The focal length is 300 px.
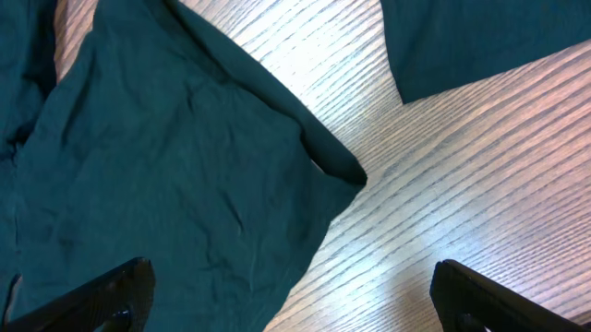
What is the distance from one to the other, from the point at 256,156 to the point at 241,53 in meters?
0.09

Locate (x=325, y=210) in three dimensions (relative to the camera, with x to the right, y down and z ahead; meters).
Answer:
(0.029, 0.041, 0.265)

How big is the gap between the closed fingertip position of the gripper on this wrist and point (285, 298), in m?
0.22

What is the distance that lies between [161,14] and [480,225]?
0.32 meters

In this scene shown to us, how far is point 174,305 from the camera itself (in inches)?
12.46

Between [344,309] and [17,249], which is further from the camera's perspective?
[17,249]

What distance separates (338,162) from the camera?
0.25 metres

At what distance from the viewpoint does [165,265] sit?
1.003 feet

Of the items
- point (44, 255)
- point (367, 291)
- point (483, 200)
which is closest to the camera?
point (483, 200)

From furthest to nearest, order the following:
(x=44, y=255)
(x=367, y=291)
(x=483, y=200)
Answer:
(x=44, y=255)
(x=367, y=291)
(x=483, y=200)

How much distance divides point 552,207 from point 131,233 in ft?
1.24

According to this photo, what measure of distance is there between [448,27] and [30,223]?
450 millimetres

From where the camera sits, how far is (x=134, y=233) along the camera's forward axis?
30.5 centimetres

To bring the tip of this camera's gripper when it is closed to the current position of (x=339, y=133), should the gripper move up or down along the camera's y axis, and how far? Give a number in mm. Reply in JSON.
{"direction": "up", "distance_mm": 61}

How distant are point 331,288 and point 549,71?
247 millimetres

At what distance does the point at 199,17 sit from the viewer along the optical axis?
24.5 cm

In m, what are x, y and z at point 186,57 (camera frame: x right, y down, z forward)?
(-0.092, -0.092, 0.257)

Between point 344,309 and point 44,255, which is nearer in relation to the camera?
point 344,309

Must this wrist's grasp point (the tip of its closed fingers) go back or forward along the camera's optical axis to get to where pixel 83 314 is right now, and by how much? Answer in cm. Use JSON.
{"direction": "back", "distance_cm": 3.0}

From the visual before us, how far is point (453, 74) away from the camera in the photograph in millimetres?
222

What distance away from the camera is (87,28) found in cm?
26.7

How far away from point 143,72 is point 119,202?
133mm

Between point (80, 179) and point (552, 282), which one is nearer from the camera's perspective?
point (552, 282)

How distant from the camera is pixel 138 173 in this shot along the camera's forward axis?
0.950ft

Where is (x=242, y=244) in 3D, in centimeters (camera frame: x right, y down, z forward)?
(-4.8, 7.6, 28.4)

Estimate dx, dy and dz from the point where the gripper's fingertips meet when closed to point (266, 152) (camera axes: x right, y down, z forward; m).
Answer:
(-0.023, -0.045, 0.168)

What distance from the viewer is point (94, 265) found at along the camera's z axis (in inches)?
12.81
